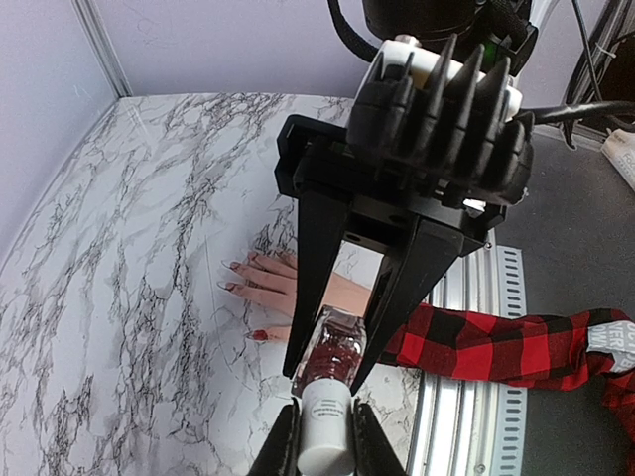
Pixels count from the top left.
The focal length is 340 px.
pixel x=227, y=183 vs the nails seen at x=226, y=285 closest ... nails seen at x=226, y=285
3D dist the nails seen at x=226, y=285 to pixel x=227, y=183 (inches) ... 6.9
pixel x=255, y=140 distance from lens (inches) ... 20.6
real distance pixel x=296, y=151 to pixel x=97, y=351 (inches) ... 15.4
pixel x=258, y=359 distance from viewpoint (inches) ... 13.6
pixel x=296, y=151 camera distance (inches) ... 5.4
pixel x=97, y=351 vs pixel x=310, y=180 nearer ... pixel x=310, y=180
pixel x=258, y=359 ↔ pixel x=310, y=180 distance (inches) ... 10.8
